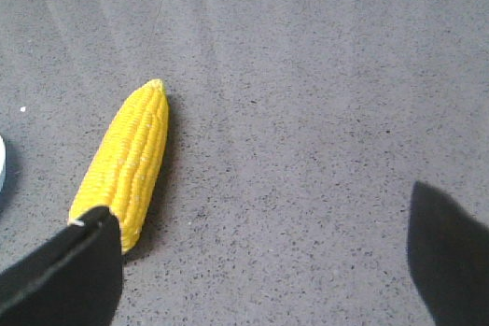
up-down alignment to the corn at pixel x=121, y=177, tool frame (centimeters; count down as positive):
8
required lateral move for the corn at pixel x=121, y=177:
left
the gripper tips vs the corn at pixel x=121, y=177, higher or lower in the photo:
lower
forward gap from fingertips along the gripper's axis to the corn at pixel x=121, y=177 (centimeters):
18
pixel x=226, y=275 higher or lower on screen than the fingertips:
lower
